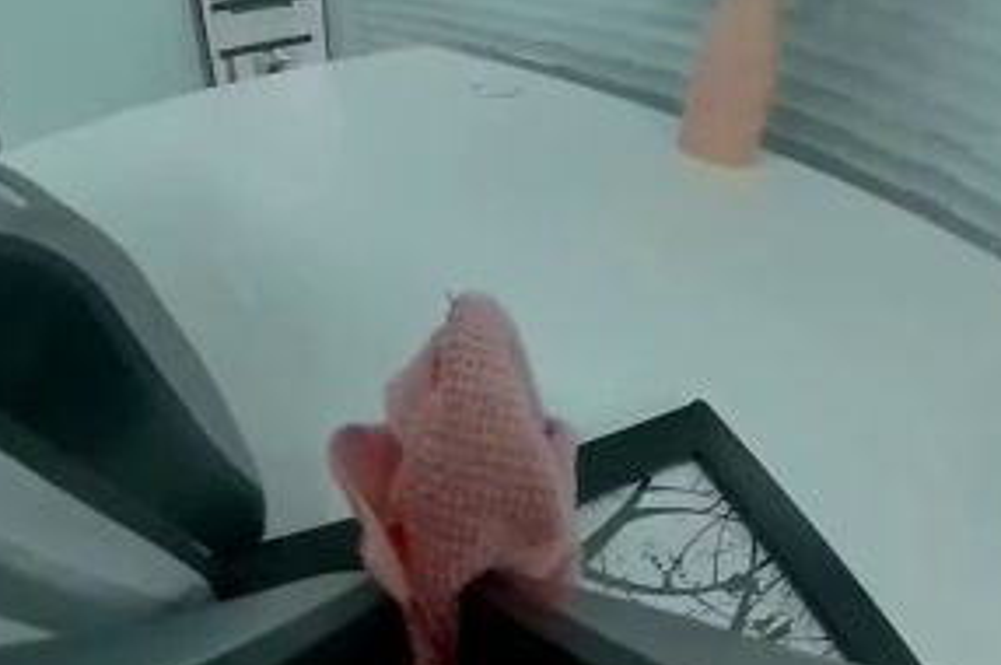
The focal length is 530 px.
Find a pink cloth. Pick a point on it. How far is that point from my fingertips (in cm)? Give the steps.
Where the fingertips would meet: pixel (403, 562), depth ≈ 10.7 cm
Pink cloth: pixel (467, 488), depth ≈ 10.0 cm
Ahead = object depth − fingertip depth = 10.0 − 10.7 = -0.7 cm
Right of the fingertips ≈ 1.3 cm
Down from the fingertips ≈ -1.9 cm
Distance = √(ahead² + right² + down²) = √((-0.7)² + 1.3² + (-1.9)²) = 2.4 cm
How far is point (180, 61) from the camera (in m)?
1.391
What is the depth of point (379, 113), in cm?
40.0
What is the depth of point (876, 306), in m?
0.209
